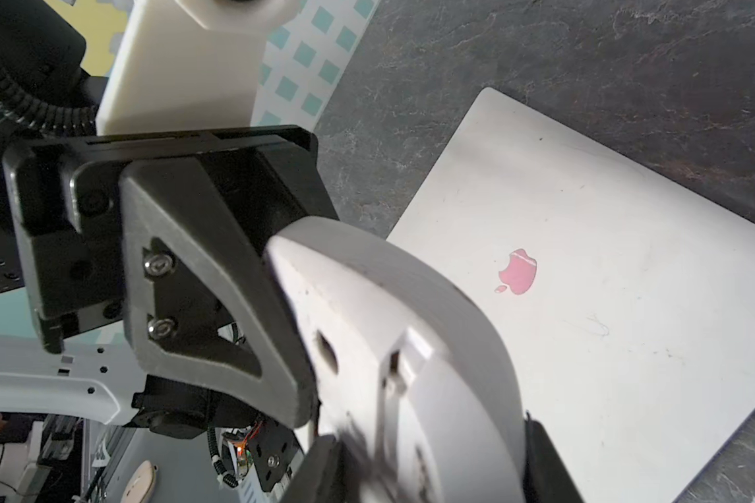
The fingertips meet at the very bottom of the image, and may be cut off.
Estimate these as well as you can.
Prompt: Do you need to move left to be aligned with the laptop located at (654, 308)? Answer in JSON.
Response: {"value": false}

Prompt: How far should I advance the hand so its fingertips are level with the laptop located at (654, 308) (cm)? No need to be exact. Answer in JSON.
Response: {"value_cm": 16}

